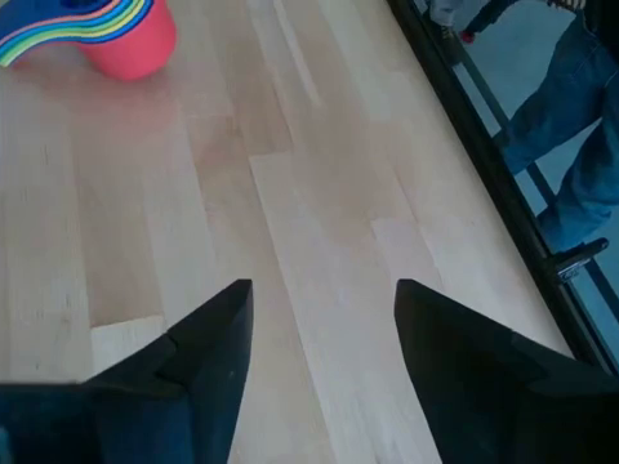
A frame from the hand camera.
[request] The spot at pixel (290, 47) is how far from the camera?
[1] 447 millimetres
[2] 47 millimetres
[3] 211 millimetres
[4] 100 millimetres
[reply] [1]
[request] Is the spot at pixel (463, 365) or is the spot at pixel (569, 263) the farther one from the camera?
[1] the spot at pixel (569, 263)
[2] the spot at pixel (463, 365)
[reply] [1]
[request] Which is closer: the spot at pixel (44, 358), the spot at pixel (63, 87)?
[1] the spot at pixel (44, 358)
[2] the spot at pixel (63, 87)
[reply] [1]
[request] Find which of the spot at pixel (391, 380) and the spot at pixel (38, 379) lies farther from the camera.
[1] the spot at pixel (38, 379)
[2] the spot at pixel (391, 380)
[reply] [2]
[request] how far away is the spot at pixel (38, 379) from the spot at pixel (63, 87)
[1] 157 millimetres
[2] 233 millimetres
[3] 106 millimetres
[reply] [2]
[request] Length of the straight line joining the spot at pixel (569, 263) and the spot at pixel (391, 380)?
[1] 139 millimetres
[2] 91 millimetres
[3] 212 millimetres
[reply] [3]
